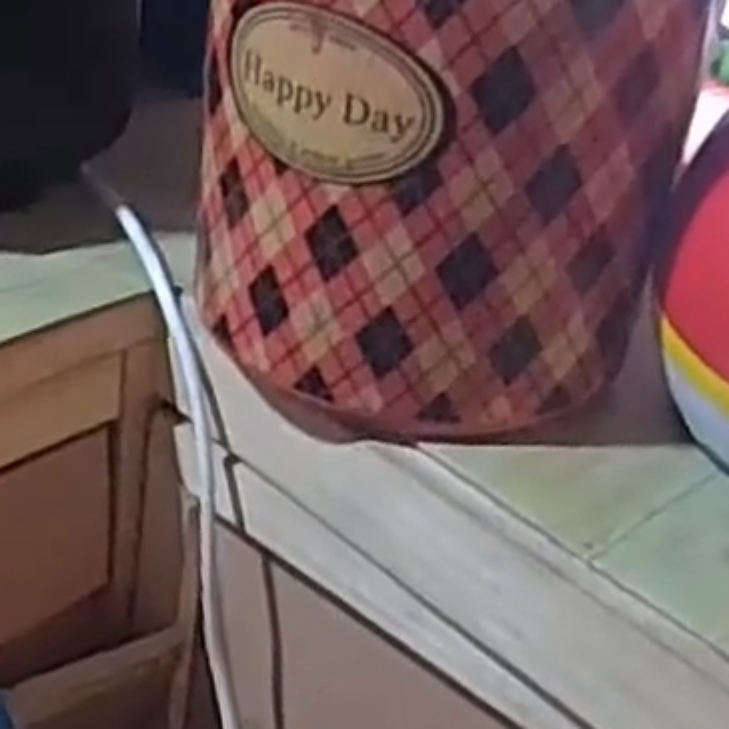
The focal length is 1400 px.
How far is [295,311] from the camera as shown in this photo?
752mm

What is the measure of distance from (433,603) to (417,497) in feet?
0.21

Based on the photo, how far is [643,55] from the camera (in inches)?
26.76

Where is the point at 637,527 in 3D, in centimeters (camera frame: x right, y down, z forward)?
(14.4, 8.6, 74.7)

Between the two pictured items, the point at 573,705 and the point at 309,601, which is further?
the point at 309,601

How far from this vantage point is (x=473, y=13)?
63.8 cm

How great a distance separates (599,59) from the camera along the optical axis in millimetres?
666

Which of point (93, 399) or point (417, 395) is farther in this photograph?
point (93, 399)

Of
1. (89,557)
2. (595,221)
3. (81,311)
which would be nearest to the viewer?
(595,221)

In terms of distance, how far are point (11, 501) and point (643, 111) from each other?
46.3cm

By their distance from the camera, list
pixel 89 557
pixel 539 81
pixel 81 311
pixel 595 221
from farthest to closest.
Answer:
1. pixel 89 557
2. pixel 81 311
3. pixel 595 221
4. pixel 539 81

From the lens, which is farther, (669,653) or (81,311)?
(81,311)

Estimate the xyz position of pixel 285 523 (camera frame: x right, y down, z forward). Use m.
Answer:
(-0.050, 0.100, 0.875)

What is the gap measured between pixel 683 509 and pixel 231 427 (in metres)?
0.28

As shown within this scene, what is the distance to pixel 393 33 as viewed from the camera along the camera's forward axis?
0.65 m

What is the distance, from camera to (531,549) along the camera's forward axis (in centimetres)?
72.7

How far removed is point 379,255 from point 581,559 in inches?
7.30

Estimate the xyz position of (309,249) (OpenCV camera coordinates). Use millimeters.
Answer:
(-29, -60, 730)

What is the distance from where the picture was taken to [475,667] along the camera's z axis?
0.79 m

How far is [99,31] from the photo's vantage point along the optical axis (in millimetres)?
884

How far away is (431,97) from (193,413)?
29.9cm

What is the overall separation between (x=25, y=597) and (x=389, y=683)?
0.25m

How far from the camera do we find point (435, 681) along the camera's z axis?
0.84 m
